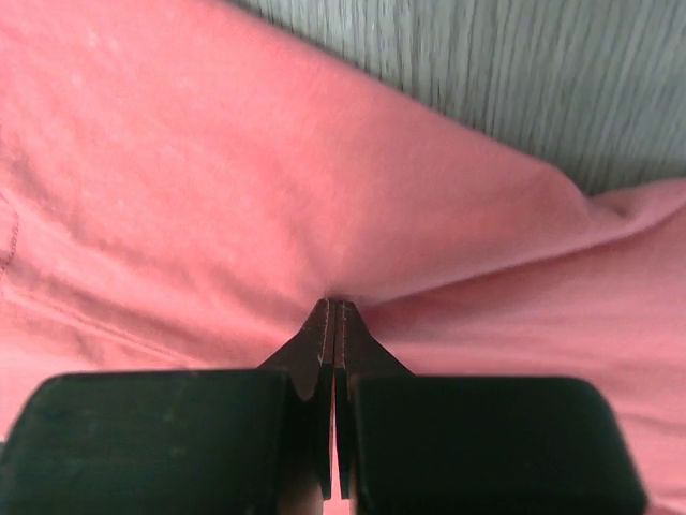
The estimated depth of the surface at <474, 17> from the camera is 3.9 in.
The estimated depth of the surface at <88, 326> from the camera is 6.8 in.
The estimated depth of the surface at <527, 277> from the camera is 5.5 in.
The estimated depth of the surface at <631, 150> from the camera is 4.3 in.
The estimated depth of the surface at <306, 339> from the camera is 4.0 in.
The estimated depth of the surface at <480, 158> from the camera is 4.8 in.
